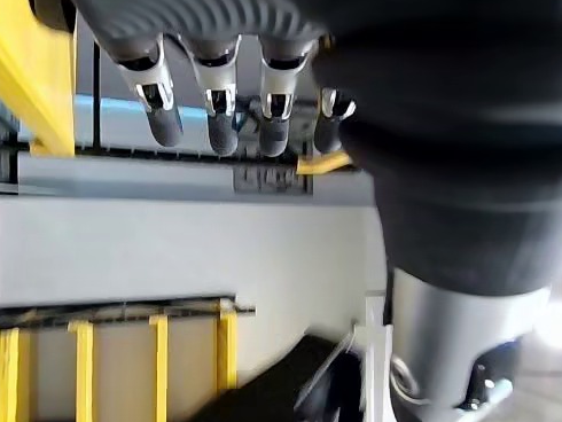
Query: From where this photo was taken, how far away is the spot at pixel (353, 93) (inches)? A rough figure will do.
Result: 3 in
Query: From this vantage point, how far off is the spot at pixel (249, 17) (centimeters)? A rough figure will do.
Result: 7 cm
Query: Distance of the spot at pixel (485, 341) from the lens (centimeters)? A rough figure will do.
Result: 11 cm
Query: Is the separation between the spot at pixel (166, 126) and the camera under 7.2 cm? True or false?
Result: False
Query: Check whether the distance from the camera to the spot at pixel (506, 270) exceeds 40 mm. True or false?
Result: True
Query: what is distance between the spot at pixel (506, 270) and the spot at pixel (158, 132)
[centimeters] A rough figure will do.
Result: 16 cm
